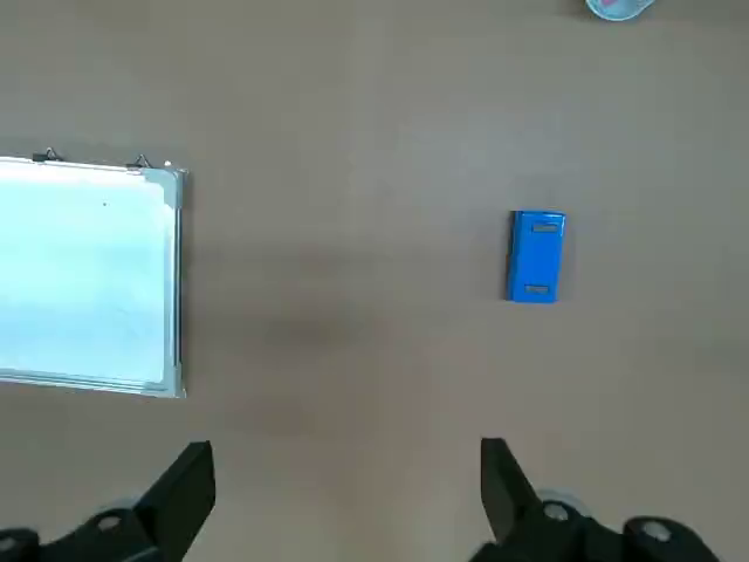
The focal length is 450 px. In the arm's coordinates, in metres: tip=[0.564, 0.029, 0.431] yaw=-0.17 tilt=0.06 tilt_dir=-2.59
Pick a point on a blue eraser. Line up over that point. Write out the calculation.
Blue eraser: pixel (540, 228)
Going straight down, the gripper lands at: (385, 274)
Error right in the picture ≈ 0.181 m
Error up in the picture ≈ 0.056 m
Picture right, in the arm's axes = (cos(yaw), sin(yaw)) = (cos(-0.17), sin(-0.17)) = (0.986, -0.169)
Picture up, in the arm's axes = (-sin(yaw), cos(yaw)) = (0.169, 0.986)
Move = error right × picture right + error up × picture up = 0.181 × (0.986, -0.169) + 0.056 × (0.169, 0.986) = (0.188, 0.025) m
New position = tip + move = (0.564, 0.029) + (0.188, 0.025) = (0.752, 0.054) m
Distance to move = √(0.188² + 0.025²) = 0.190 m
Lined up before the move (within 0.02 m)? 0.190 ≥ 0.02, so no
